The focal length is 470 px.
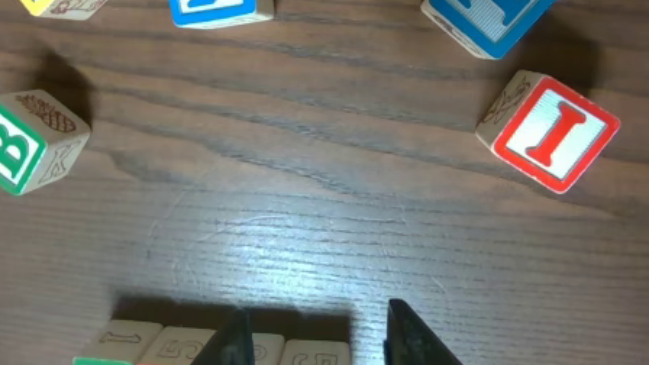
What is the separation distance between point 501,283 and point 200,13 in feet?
0.524

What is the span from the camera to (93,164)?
0.684 ft

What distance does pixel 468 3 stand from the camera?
145 mm

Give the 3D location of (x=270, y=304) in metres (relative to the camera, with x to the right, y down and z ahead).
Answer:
(-0.025, 0.057, 0.218)

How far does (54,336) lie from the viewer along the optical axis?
0.239 metres

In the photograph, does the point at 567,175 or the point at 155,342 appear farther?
the point at 155,342

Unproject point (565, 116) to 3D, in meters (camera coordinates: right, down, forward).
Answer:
(0.076, -0.021, 0.151)

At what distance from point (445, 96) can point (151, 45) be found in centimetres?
12.1

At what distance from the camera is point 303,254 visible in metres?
0.209

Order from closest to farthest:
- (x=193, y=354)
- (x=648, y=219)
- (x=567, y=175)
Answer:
1. (x=567, y=175)
2. (x=648, y=219)
3. (x=193, y=354)

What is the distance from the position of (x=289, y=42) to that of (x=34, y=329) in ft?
0.651

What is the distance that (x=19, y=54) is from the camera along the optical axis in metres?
0.198

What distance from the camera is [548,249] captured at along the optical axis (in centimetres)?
19.5

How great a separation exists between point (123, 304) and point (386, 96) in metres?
0.160

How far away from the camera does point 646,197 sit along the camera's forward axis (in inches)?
7.27

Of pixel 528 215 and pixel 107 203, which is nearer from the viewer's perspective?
pixel 528 215

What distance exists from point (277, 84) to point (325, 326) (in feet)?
0.365

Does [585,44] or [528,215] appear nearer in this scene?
[585,44]

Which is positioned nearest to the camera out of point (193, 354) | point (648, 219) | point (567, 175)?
point (567, 175)

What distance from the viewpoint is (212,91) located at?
0.193 metres

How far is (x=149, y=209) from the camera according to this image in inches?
8.33

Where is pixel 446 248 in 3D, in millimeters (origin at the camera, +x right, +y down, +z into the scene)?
(51, 28, 200)

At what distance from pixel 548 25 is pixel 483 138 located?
0.048m
